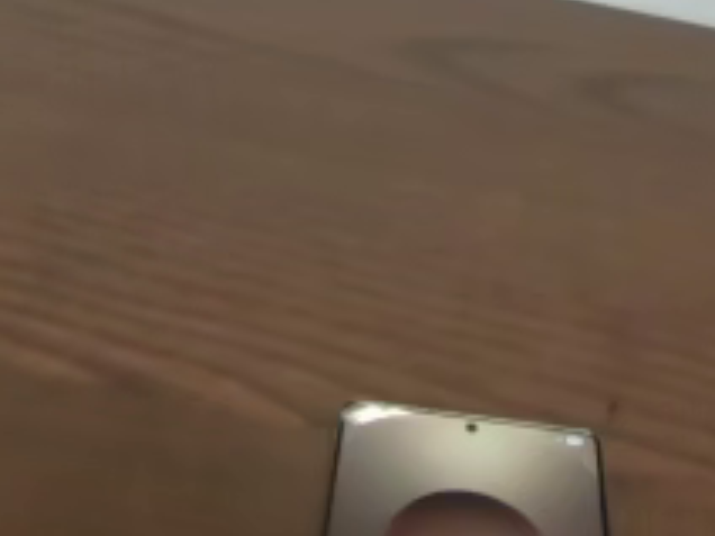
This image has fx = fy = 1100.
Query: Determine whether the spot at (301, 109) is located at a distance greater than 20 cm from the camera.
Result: Yep.
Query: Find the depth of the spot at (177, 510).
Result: Approximately 30.0 cm.
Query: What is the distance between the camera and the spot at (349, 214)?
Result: That's 40.7 cm.
